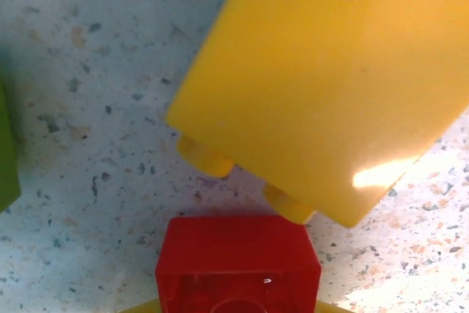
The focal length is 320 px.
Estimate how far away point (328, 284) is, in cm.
9.4
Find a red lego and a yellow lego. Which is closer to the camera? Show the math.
Red lego: at (235, 305), depth ≈ 7.2 cm
Yellow lego: at (332, 99), depth ≈ 3.8 cm
Compare the depths: 3.8 < 7.2
Closer: yellow lego
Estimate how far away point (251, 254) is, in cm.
6.7
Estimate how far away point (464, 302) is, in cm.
9.9
